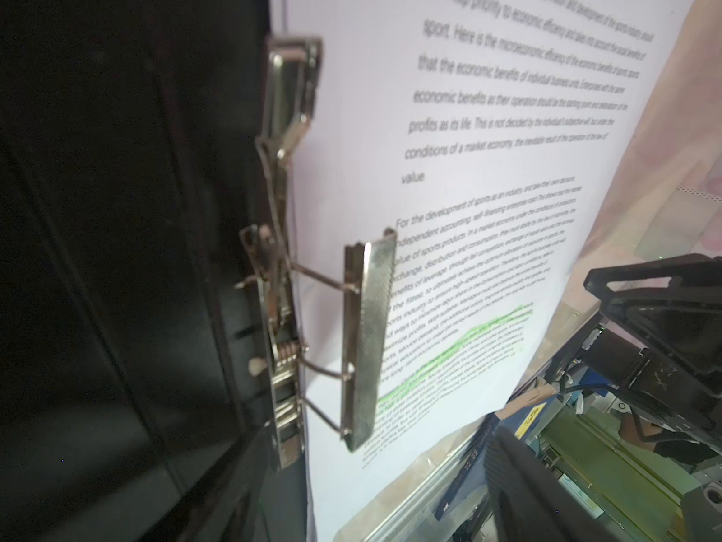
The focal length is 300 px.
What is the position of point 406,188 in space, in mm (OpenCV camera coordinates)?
(13, -22, 87)

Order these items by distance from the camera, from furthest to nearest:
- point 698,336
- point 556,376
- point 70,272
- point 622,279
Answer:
point 556,376
point 622,279
point 698,336
point 70,272

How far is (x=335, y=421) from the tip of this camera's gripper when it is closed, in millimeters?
38

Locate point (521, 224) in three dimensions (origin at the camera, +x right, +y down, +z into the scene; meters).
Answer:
(0.077, -0.021, 0.141)

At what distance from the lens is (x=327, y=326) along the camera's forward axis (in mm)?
98

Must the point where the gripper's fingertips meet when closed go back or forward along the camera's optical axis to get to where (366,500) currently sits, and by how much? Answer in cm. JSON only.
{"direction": "forward", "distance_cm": 11.6}

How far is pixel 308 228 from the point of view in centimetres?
7.6

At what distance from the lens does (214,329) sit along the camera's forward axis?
0.252ft

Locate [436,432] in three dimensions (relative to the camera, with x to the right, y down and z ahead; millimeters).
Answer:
(58, 116, 229)

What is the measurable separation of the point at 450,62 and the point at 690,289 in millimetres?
218

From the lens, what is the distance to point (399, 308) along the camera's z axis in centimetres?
11.7

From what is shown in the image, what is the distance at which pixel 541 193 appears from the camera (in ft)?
0.451

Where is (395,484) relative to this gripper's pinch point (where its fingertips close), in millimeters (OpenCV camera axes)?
(24, 108, 145)

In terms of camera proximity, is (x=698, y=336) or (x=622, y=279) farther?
(x=622, y=279)

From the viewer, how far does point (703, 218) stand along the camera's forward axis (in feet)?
1.115

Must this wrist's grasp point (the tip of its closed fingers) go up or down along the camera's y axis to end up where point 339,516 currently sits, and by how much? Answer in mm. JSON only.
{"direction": "down", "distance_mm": 91}

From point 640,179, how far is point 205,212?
1.088ft

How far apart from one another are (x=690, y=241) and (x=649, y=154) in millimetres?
218

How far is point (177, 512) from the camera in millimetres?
64

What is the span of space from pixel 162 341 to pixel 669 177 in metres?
0.461

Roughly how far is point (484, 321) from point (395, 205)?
0.383 feet

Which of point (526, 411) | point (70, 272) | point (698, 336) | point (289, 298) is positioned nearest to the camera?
point (70, 272)

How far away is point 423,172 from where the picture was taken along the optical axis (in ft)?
0.286

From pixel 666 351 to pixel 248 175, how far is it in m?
0.264

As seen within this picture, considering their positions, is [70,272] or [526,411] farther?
[526,411]

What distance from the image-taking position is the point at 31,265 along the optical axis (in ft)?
0.170
